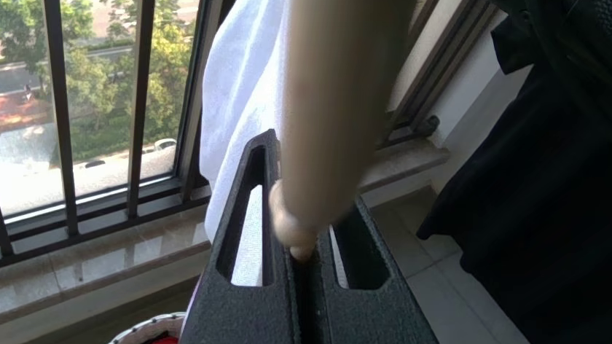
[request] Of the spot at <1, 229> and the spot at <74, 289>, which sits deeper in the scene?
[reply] the spot at <74, 289>
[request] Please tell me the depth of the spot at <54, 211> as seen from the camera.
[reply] approximately 30.8in
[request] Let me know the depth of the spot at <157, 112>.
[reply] approximately 31.2in
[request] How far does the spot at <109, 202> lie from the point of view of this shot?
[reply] approximately 32.7in
